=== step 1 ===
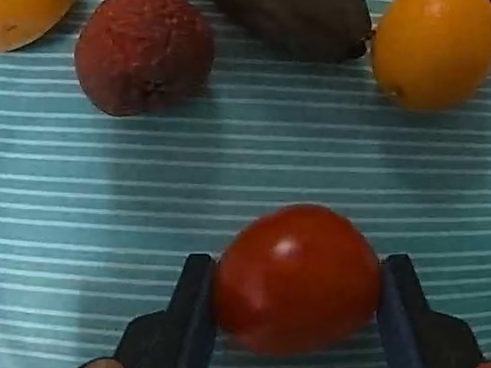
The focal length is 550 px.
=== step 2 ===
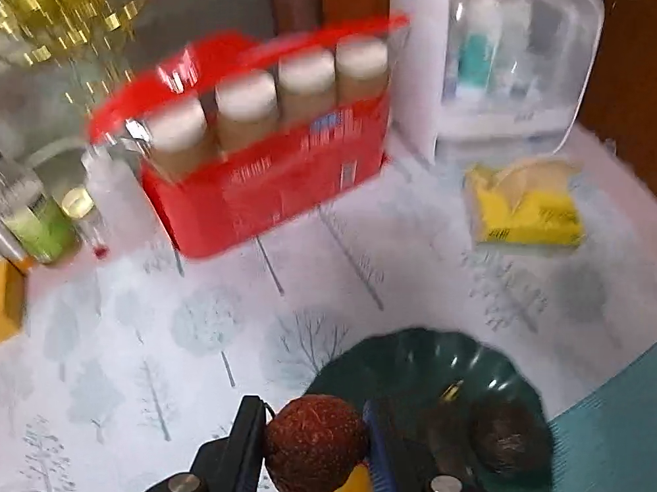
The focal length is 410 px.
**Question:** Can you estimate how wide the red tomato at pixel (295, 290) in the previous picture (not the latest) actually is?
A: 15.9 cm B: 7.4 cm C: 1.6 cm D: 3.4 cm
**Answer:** D: 3.4 cm

